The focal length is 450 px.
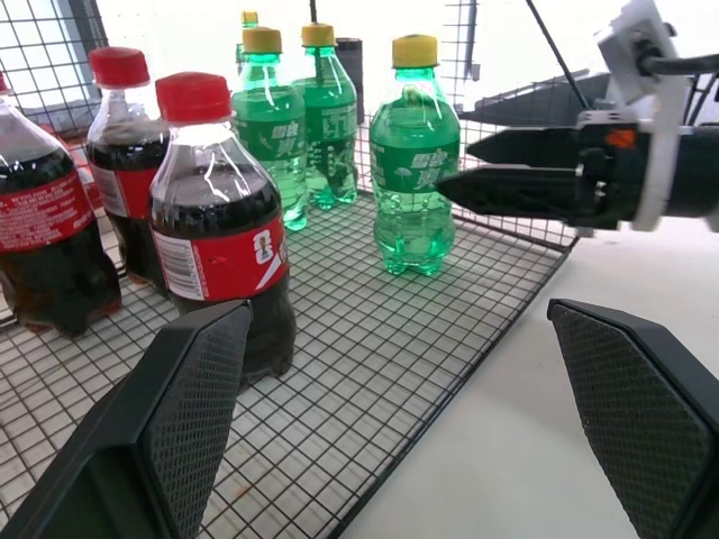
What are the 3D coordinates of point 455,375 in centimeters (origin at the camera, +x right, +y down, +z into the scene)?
(5.5, 5.9, 25.0)

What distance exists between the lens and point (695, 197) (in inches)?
8.31

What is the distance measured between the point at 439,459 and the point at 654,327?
153mm

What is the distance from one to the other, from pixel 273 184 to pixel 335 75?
0.218 metres

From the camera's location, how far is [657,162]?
0.686 feet

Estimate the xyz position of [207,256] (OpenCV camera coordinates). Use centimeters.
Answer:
(-6.7, -0.7, 19.7)

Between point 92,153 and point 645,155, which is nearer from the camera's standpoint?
point 645,155

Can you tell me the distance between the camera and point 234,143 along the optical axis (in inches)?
7.96

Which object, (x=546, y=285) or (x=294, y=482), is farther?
(x=546, y=285)

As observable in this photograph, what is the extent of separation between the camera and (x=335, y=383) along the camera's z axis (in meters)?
0.249

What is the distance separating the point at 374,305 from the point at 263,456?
12.9 cm

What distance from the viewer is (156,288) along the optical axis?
318 millimetres

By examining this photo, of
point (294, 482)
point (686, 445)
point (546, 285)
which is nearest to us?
point (686, 445)

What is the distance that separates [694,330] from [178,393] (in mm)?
311

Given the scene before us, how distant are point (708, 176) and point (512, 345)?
13.1cm

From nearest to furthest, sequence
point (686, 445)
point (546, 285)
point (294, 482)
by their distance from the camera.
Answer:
point (686, 445)
point (294, 482)
point (546, 285)

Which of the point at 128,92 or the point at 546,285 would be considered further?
the point at 546,285

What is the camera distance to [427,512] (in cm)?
18.6

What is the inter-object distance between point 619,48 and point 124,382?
25.2 centimetres

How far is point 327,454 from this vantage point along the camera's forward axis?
0.211 metres

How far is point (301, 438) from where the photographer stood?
0.219 meters

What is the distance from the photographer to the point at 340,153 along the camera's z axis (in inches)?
16.33

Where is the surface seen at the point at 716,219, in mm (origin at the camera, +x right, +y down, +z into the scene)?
(179, -26, 218)
